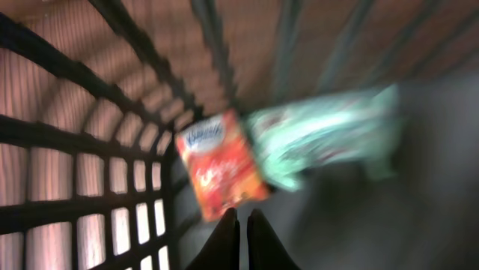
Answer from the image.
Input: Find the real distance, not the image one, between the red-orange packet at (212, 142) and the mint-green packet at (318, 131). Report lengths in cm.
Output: About 7.8 centimeters, straight-line.
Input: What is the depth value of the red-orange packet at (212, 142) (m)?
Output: Roughly 0.182 meters.
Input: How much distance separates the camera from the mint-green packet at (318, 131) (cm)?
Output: The mint-green packet at (318, 131) sits about 17.5 centimeters away.
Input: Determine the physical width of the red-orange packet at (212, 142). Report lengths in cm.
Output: I'd estimate 4.9 centimeters.
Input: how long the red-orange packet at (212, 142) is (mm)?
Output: About 69 millimeters, I think.
